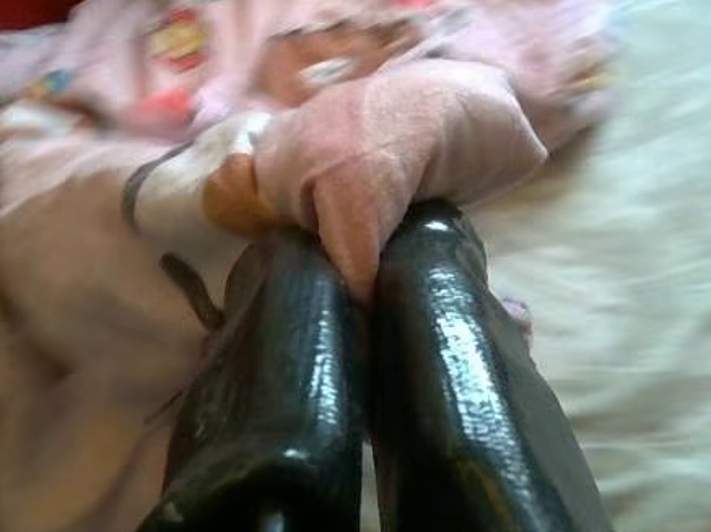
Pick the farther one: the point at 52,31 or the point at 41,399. the point at 52,31
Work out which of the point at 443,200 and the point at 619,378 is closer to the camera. the point at 443,200
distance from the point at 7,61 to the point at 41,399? ~16.6 in
